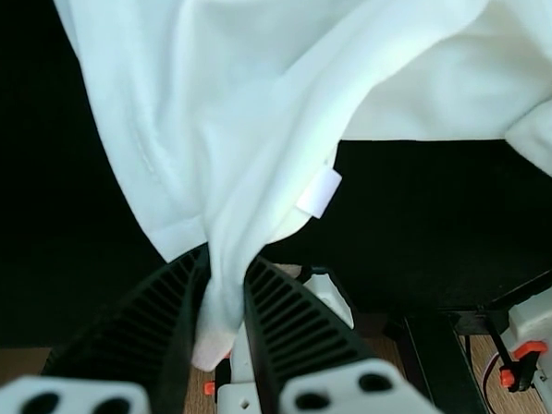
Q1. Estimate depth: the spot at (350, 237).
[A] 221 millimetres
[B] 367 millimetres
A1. [A]

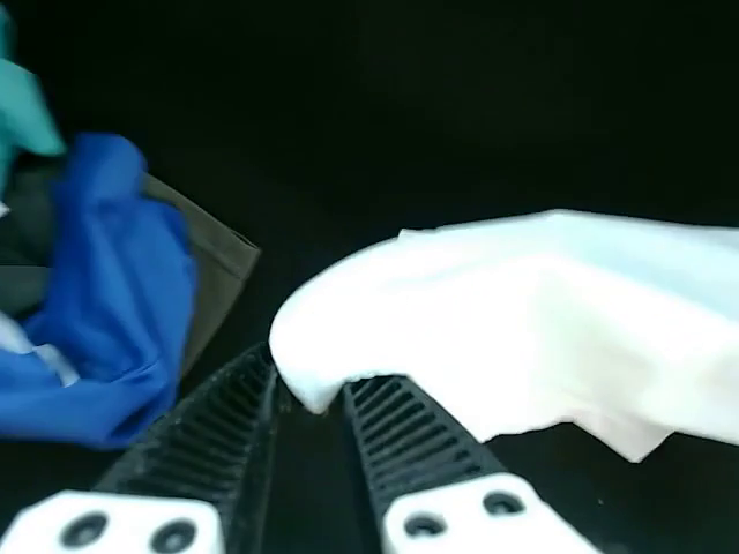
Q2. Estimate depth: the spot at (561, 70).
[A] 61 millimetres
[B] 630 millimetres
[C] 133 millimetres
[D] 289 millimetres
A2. [D]

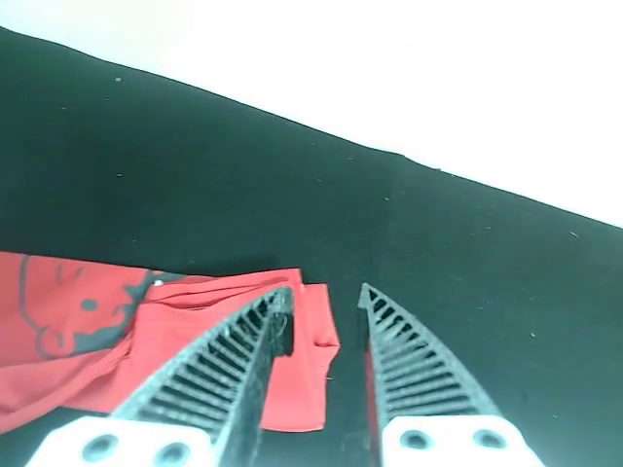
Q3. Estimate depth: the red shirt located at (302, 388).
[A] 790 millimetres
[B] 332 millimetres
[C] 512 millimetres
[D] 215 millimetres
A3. [B]

